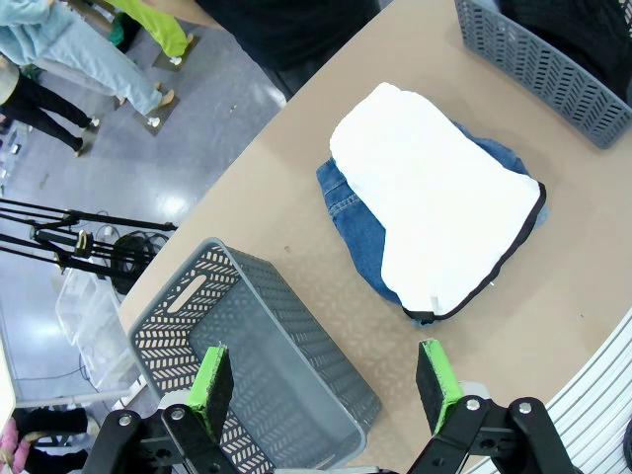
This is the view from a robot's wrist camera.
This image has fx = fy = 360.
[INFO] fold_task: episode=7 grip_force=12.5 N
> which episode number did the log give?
The log gave episode 7.
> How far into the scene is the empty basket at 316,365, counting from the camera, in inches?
14.8
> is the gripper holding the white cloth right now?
No, the white cloth is lying on the table, clear of the gripper.
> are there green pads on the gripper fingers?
Yes, both gripper fingers have green on them.
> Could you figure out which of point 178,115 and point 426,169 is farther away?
point 178,115
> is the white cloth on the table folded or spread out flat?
The white cloth is folded and sits on top of the denim.
